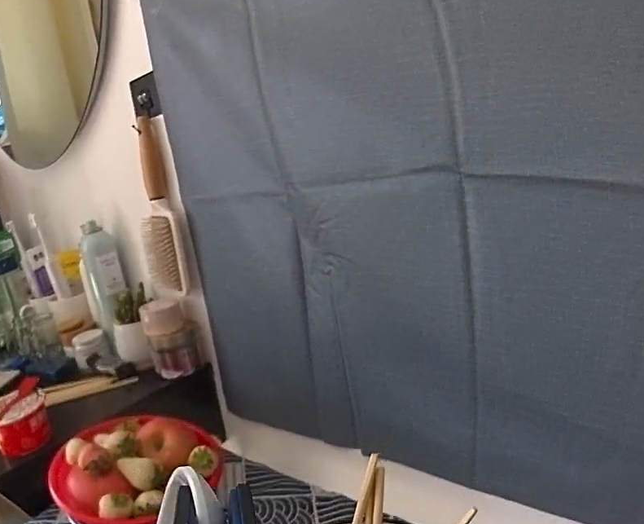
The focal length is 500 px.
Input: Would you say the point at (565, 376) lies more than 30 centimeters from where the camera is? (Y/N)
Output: Y
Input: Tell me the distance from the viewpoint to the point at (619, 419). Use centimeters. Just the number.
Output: 35.8
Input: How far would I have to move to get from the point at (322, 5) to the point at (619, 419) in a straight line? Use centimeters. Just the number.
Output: 44.3
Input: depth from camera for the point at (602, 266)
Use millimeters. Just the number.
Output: 351
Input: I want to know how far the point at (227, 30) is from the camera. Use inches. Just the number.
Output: 20.3
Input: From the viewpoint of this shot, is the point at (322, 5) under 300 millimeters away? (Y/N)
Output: N
